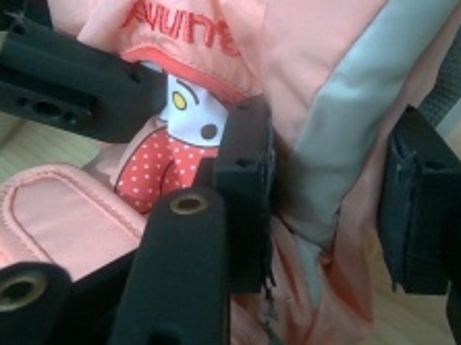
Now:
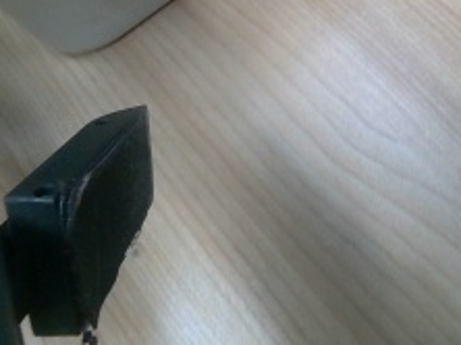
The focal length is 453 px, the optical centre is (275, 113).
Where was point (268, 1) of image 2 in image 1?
hidden
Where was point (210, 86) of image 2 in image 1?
[73, 148]
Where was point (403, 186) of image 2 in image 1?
hidden
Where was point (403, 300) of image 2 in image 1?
hidden
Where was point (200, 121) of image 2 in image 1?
hidden
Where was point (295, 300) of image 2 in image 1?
hidden
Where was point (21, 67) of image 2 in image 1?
out of view
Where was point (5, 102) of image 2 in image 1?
out of view
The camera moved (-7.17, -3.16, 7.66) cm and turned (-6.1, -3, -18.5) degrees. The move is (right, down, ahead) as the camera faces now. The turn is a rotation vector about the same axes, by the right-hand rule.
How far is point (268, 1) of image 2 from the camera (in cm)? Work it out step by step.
In image 1: hidden, so can't triangulate
Depth by eye ≈ 20.1 cm
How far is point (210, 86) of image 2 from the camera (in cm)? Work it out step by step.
In image 1: (73, 148)
Lens distortion: small
With the camera's turn undone = (73, 148) rotated by (6.1, 3, 18.5) degrees = (107, 39)
Disparity in x = 107 − 210 = -103 px
Pixels from centre = 107 − 275 = -168 px
Depth = (focal length × move right − pixels from centre × move ahead) / disparity = (453 × (-7.17) − (-168) × 7.66) / (-103) = (-3248.01 − (-1286.88)) / (-103) = -1961.13 / (-103) = 19.0 cm
